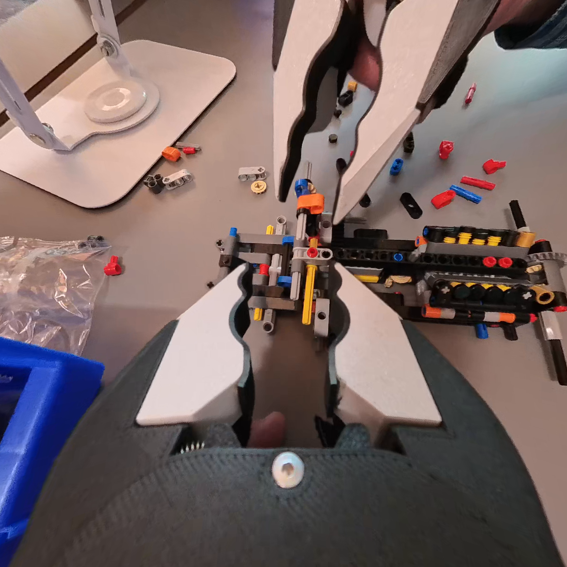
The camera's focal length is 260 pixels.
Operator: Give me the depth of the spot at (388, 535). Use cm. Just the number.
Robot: 4.0
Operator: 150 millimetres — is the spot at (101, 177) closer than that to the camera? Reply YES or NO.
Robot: NO
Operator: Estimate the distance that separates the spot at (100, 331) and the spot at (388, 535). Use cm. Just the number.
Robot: 19.7
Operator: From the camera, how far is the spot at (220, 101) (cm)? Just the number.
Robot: 27.2
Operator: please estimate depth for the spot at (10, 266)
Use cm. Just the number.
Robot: 19.5
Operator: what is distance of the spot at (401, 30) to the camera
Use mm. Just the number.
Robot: 111
